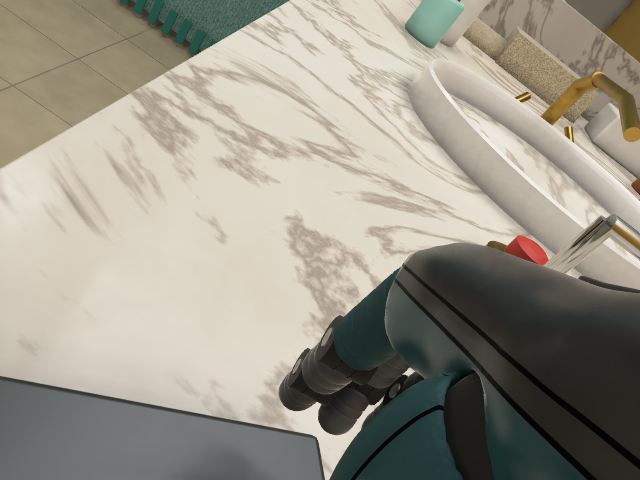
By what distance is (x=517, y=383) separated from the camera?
76mm

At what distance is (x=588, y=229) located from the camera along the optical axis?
43.6 centimetres

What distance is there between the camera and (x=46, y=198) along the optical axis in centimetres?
30.1

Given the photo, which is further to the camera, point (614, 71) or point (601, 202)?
point (614, 71)

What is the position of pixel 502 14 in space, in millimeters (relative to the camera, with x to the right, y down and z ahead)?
(511, -631, 1654)

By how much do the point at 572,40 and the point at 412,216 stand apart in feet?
4.514

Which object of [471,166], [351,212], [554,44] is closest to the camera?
[351,212]

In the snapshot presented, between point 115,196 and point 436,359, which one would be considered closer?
point 436,359

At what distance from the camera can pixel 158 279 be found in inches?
12.05

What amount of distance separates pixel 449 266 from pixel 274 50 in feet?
1.872

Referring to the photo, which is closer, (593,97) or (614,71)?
(593,97)

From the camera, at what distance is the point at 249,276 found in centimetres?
35.0

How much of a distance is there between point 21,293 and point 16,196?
6.1cm

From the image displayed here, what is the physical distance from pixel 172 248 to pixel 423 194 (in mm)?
332

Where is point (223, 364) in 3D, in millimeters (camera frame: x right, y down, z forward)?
(-48, 61, 291)

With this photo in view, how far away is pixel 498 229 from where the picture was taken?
65.4cm

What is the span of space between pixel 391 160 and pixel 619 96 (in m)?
0.445

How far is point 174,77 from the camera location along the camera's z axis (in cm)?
46.8

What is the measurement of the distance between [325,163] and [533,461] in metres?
0.460

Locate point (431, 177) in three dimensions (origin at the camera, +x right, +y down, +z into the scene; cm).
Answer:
(12.2, -6.8, 64.7)

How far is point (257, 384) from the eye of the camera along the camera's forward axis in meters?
0.295

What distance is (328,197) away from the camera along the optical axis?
1.564ft

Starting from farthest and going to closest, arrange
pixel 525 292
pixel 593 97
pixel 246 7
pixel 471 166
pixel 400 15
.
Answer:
pixel 246 7
pixel 593 97
pixel 400 15
pixel 471 166
pixel 525 292
